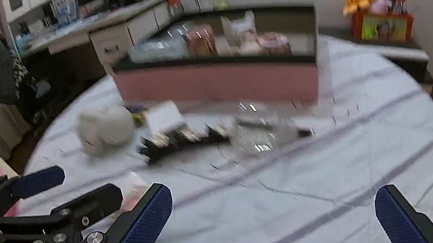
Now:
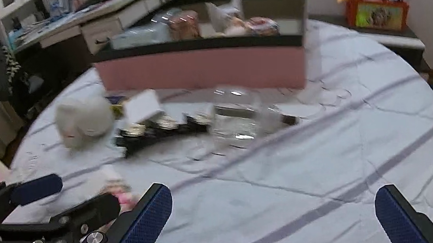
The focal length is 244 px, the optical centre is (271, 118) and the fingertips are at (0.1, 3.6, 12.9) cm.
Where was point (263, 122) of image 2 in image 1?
[279, 135]
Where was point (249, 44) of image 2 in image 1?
[264, 61]
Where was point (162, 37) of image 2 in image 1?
[180, 51]
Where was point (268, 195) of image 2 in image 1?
[287, 201]
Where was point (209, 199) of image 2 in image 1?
[233, 204]
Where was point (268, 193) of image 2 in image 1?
[287, 198]
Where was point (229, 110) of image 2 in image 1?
[250, 123]
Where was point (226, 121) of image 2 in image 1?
[246, 133]
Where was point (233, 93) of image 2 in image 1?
[250, 106]
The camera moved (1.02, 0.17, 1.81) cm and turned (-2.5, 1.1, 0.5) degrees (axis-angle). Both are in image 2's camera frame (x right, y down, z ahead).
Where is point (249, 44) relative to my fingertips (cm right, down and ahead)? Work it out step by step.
Match in image 1: (264, 61)
Lens distortion: too large to triangulate
Depth ~ 21.9 cm
Right of the camera ~ -2.1 cm
Down from the camera ~ -6.9 cm
Offset = (right, down, depth) - fingertips = (-2.1, -6.9, 21.9) - (0.1, 3.6, 12.9) = (-2.2, -10.5, 9.0) cm
Between the fingers? no
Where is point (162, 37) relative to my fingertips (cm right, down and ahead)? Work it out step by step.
Match in image 1: (180, 51)
Lens distortion: too large to triangulate
Depth ~ 27.4 cm
Right of the camera ~ -13.7 cm
Down from the camera ~ -10.2 cm
Offset = (right, down, depth) - fingertips = (-13.7, -10.2, 27.4) - (0.1, 3.6, 12.9) = (-13.8, -13.8, 14.5) cm
Between the fingers? no
